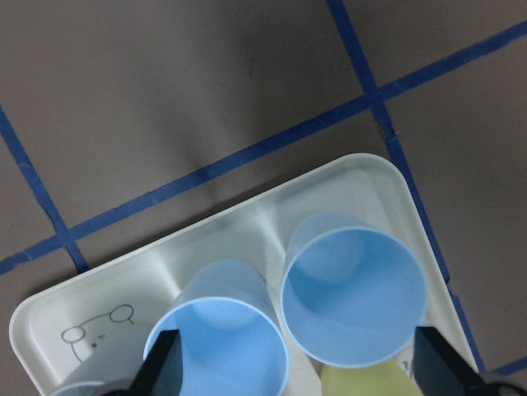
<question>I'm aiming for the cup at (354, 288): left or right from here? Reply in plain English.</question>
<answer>The cup at (354, 288) lies to the gripper's right.</answer>
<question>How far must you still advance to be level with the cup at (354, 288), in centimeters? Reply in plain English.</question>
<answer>The forward distance from the fingertips along the gripper's axis to the cup at (354, 288) is 10.0 centimeters.</answer>
